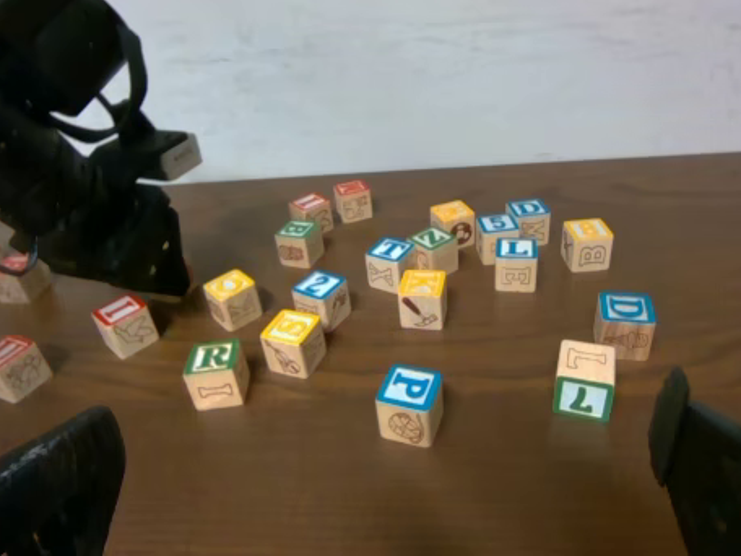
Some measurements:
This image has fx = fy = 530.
A person stands in front of the camera, facing it. Which of their hands, right or left, is nearer to the red-lettered cube near (10, 368)?
=> Right
Suppose another picture is butted against this photo's left edge. Is the red-lettered cube near (10, 368) nearer that shared border than the opposite edge?
=> Yes
